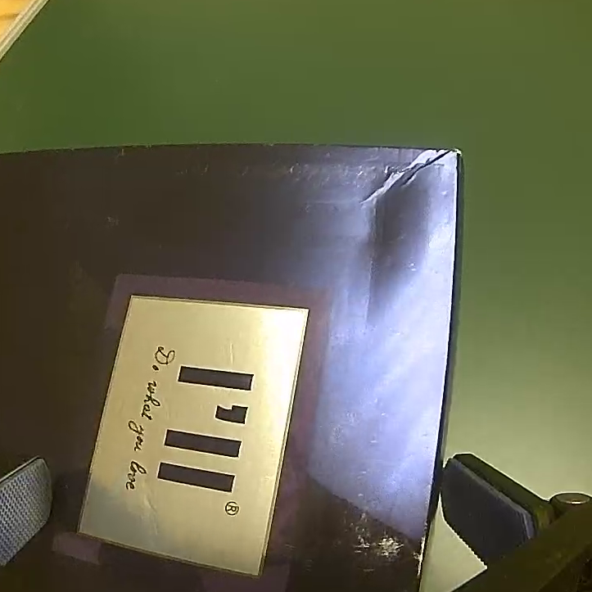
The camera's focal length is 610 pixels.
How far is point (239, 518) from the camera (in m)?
0.127
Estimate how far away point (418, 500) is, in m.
0.120
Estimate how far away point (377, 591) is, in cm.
11.5
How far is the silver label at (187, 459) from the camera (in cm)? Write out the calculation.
Physical size ≈ 6.1 cm
Opposite edges: (169, 557), (217, 302)
Size in pixels = sqrt((217 - 169)^2 + (557 - 302)^2) = 259 px
Depth = focal length * physical size / size in pixels = 610 * 6.1 / 259 = 14.4 cm
